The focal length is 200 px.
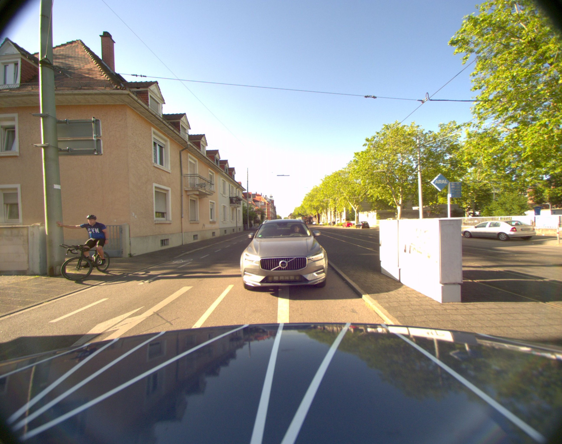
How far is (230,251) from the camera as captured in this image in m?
12.2

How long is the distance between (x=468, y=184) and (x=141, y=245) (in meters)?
57.4

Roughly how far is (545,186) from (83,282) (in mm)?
67206

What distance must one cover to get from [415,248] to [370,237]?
14143 mm

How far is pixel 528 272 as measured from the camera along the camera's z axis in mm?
5389

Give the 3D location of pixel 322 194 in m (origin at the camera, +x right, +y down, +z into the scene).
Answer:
(13.15, -9.73, 64.42)

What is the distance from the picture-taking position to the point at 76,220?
9220 mm

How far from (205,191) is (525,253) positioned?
18434 millimetres

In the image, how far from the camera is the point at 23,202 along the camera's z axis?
9.25m

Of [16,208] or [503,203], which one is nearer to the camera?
[16,208]

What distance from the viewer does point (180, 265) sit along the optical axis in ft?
27.8

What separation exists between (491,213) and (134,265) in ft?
121

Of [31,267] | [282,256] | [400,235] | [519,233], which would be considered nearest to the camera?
[282,256]

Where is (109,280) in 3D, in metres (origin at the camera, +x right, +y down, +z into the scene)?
(-5.53, 1.79, 6.32)

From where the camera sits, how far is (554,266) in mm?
5832

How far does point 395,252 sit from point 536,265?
5.63 meters

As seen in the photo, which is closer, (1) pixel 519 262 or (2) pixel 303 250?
(2) pixel 303 250

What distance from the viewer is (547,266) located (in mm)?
5876

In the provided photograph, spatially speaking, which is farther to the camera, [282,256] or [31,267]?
[31,267]

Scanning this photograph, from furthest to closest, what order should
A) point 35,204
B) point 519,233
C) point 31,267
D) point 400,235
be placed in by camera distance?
point 519,233
point 35,204
point 31,267
point 400,235

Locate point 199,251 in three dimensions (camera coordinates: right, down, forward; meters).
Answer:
(-5.06, 1.69, 12.12)

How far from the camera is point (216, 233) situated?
68.9 ft

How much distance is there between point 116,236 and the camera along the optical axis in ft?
30.2
